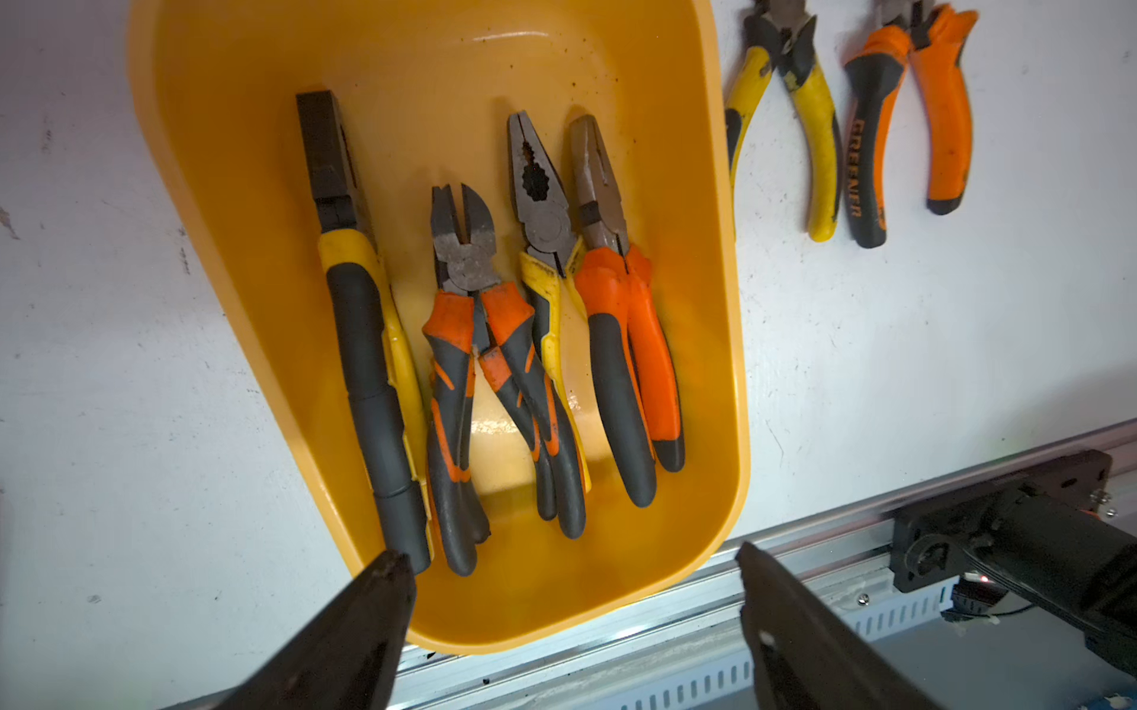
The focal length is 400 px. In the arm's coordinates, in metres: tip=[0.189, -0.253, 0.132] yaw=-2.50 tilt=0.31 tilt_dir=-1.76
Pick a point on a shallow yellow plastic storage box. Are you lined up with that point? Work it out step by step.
Shallow yellow plastic storage box: pixel (432, 70)
Where the gripper would land: (520, 405)
Offset right in the picture: about -0.029 m
Offset up in the picture: about 0.134 m
Picture right, in the arm's axes = (cos(yaw), sin(yaw)) = (cos(-2.50), sin(-2.50)) = (-0.801, -0.598)
Picture up, in the arm's axes = (-sin(yaw), cos(yaw)) = (0.598, -0.801)
Move = offset right * picture right + offset up * picture up = -0.029 * (-0.801, -0.598) + 0.134 * (0.598, -0.801) = (0.103, -0.090) m
New position = tip + move = (0.189, -0.253) + (0.103, -0.090) = (0.292, -0.343) m
Length of the move = sqrt(0.103^2 + (-0.090)^2) = 0.137 m
Lined up (within 0.02 m)? 0.137 >= 0.02, so no
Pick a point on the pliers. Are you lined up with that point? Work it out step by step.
Pliers: pixel (914, 38)
Where the gripper would land: (520, 405)
Offset right in the picture: about 0.194 m
Offset up in the picture: about 0.157 m
Picture right, in the arm's axes = (cos(yaw), sin(yaw)) = (cos(-2.50), sin(-2.50)) = (-0.801, -0.598)
Picture up, in the arm's axes = (-sin(yaw), cos(yaw)) = (0.598, -0.801)
Move = offset right * picture right + offset up * picture up = 0.194 * (-0.801, -0.598) + 0.157 * (0.598, -0.801) = (-0.062, -0.242) m
New position = tip + move = (0.189, -0.253) + (-0.062, -0.242) = (0.127, -0.495) m
Length of the move = sqrt((-0.062)^2 + (-0.242)^2) = 0.250 m
Lined up (within 0.02 m)? 0.250 >= 0.02, so no
